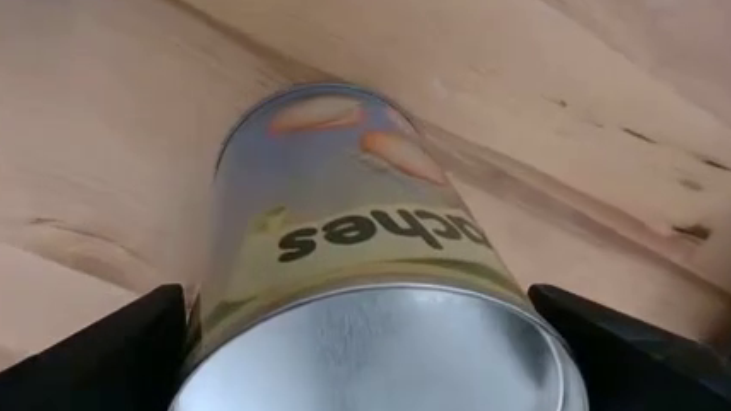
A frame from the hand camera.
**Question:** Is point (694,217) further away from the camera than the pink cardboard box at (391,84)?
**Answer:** There isn't a pink cardboard box in this view.

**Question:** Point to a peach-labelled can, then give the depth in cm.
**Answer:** (359,345), 8.8 centimetres

